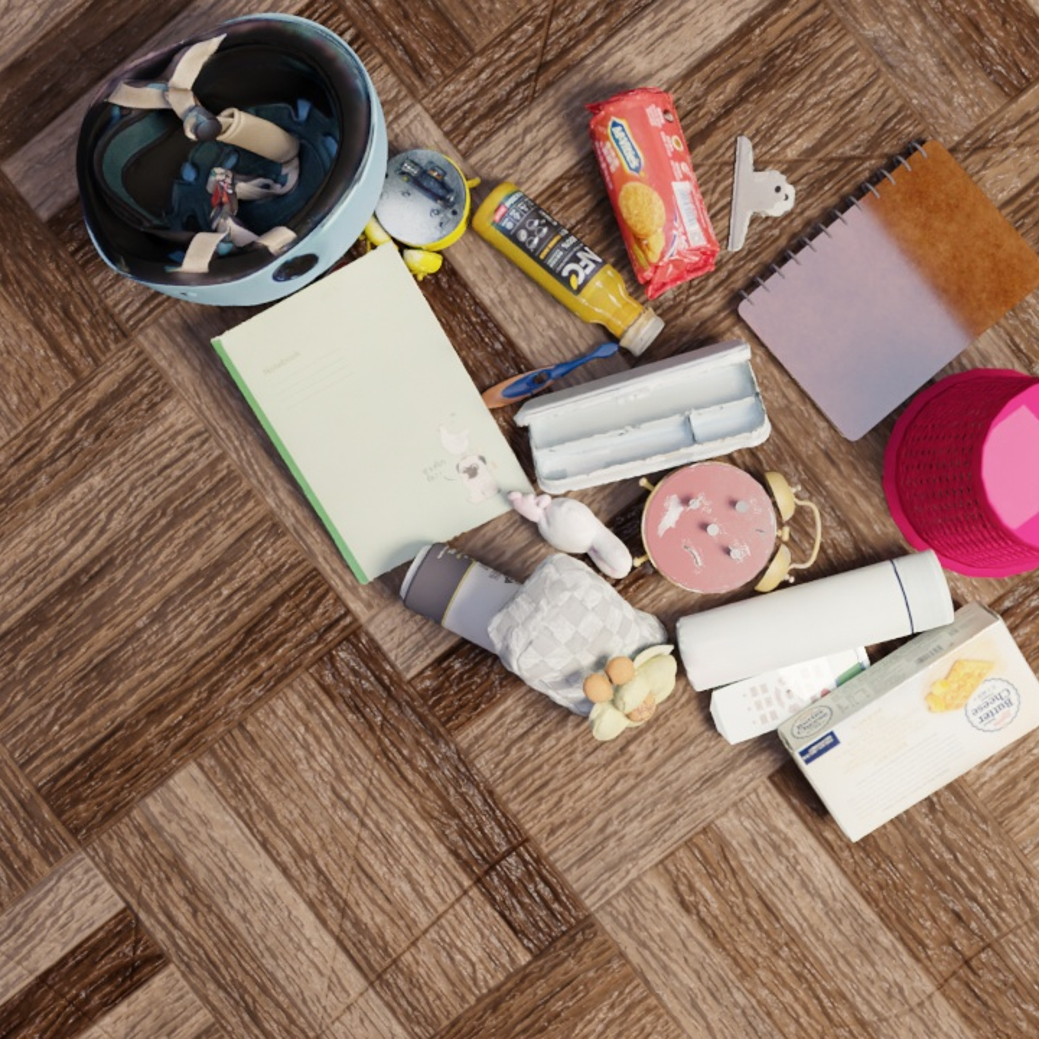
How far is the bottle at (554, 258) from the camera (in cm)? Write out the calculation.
Edge pixels: (483, 198), (655, 340)
True size across the line of sight ≈ 19.4 cm
Size in pixels = sqrt((655 - 483)^2 + (340 - 198)^2) = 223 px
Focal length ≈ 1320 px
Distance from the camera = focal length * true size / size in pixels = 1320 * 19.4 / 223 = 114.8 cm
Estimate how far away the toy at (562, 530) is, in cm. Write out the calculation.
Edge pixels: (507, 494), (633, 563)
True size across the line of sight ≈ 12.4 cm
Size in pixels = sqrt((633 - 507)^2 + (563 - 494)^2) = 144 px
Distance from the camera = focal length * true size / size in pixels = 1320 * 12.4 / 144 = 113.7 cm
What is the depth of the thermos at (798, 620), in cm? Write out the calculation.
Edge pixels: (680, 657), (948, 585)
True size across the line of sight ≈ 23.7 cm
Size in pixels = sqrt((948 - 680)^2 + (657 - 585)^2) = 278 px
Distance from the camera = focal length * true size / size in pixels = 1320 * 23.7 / 278 = 112.5 cm
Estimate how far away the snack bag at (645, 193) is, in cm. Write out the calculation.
Edge pixels: (621, 92), (681, 283)
True size across the line of sight ≈ 17.2 cm
Size in pixels = sqrt((681 - 621)^2 + (283 - 92)^2) = 200 px
Distance from the camera = focal length * true size / size in pixels = 1320 * 17.2 / 200 = 113.5 cm
